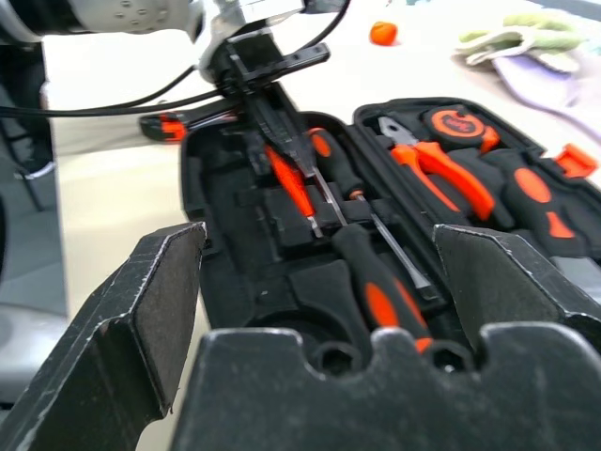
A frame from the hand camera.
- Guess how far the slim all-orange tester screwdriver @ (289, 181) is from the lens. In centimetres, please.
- Close to 25.7cm.
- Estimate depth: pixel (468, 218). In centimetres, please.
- 25.3cm or so.
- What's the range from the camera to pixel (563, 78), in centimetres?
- That's 46.1cm.
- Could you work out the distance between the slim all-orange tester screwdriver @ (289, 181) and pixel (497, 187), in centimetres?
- That's roughly 15.3cm.
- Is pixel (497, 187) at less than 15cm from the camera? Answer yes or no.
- No.
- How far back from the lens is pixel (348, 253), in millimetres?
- The camera is 219mm from pixel (348, 253).
